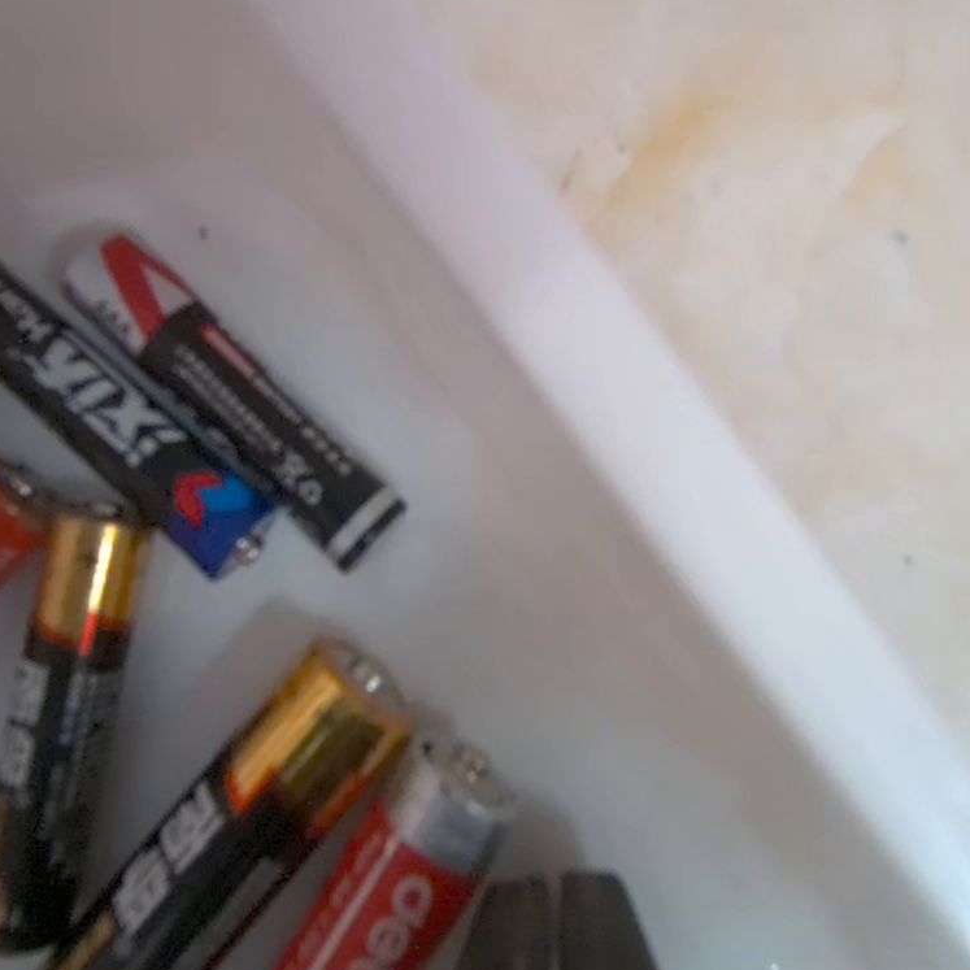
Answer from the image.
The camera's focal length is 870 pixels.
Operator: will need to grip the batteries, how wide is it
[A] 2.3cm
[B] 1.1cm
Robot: B
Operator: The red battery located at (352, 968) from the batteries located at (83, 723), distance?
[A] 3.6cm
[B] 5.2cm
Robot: A
